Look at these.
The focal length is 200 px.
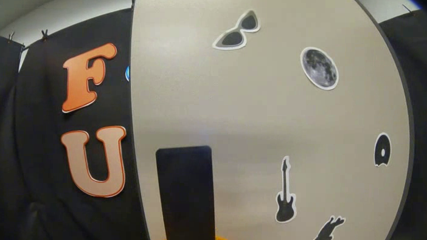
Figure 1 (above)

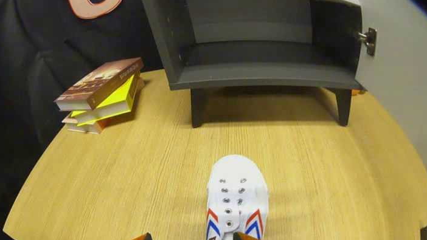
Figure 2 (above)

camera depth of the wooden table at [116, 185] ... 12.1 inches.
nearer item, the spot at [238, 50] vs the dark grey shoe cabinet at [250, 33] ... The spot at [238, 50].
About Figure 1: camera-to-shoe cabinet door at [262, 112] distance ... 6.5 inches.
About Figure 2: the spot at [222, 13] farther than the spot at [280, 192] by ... 8.4 inches.
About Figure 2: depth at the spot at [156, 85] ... 23.4 inches.
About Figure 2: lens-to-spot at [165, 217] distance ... 10.0 inches.
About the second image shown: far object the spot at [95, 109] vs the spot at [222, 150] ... The spot at [95, 109].
